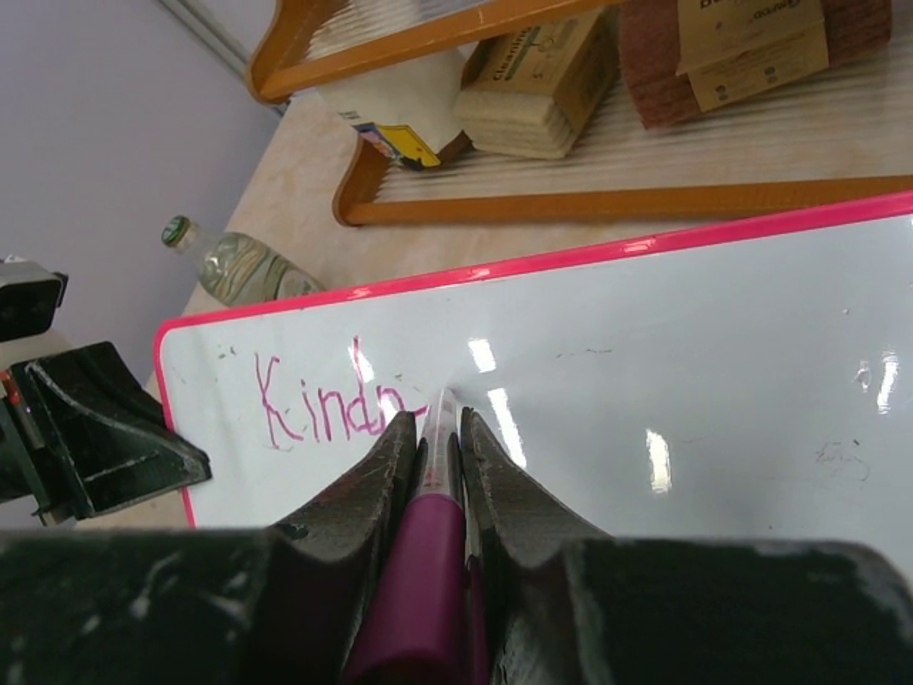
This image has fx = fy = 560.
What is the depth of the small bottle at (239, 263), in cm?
47.2
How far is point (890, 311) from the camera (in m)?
0.138
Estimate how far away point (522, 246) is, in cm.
45.6
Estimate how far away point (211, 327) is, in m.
0.300
